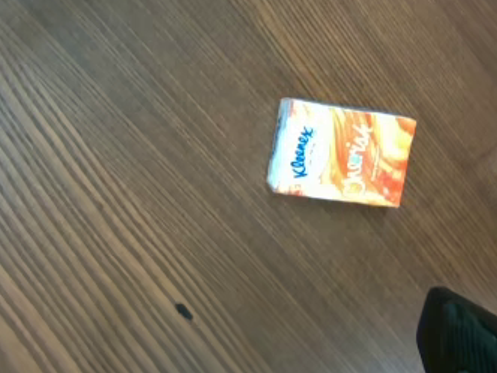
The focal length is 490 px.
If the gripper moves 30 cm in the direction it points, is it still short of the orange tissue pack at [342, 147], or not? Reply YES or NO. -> NO
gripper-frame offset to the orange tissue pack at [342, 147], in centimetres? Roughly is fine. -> Shift 9 cm to the right, 5 cm down and 17 cm forward.
